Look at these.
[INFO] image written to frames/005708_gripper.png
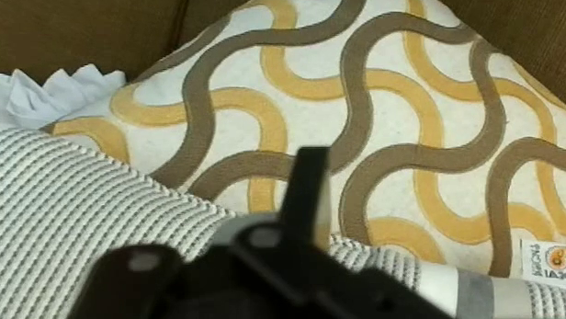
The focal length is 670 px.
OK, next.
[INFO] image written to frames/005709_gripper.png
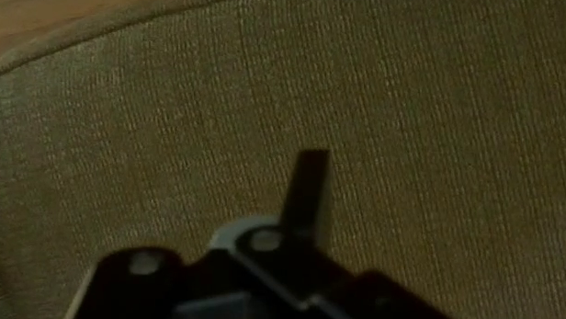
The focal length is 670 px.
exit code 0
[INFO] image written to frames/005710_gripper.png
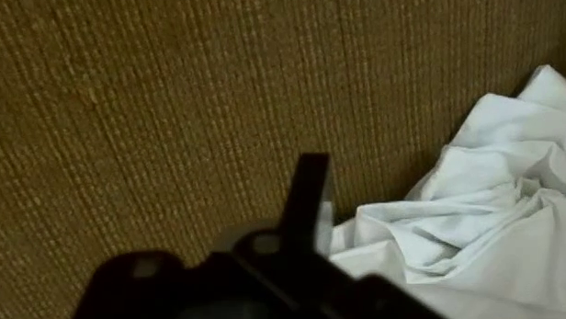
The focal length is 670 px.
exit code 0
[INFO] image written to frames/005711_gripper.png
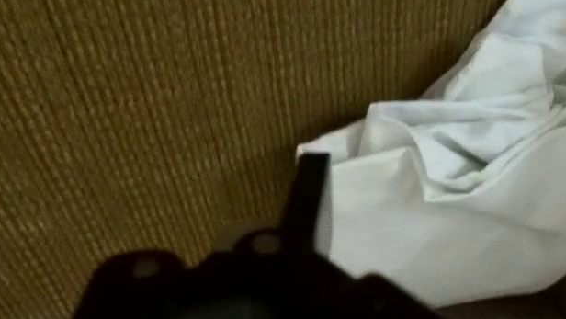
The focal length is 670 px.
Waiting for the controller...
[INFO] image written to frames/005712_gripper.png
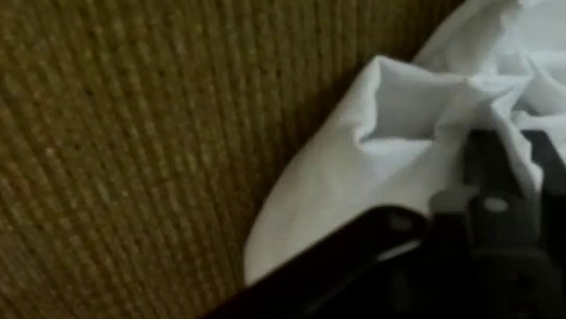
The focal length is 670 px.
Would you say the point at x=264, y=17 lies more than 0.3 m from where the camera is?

no

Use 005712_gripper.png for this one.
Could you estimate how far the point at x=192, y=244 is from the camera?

The distance between the lens and the point at x=192, y=244 is 0.186 m.

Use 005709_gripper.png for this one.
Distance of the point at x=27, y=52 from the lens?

The range from the camera to the point at x=27, y=52 is 0.507 m.

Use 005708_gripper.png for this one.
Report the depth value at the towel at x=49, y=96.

The picture puts the towel at x=49, y=96 at a depth of 0.875 m.

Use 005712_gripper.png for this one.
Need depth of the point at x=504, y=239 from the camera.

The point at x=504, y=239 has a depth from the camera of 0.111 m.

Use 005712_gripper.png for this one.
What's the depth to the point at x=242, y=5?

Relative to the camera, the point at x=242, y=5 sits at a depth of 0.136 m.

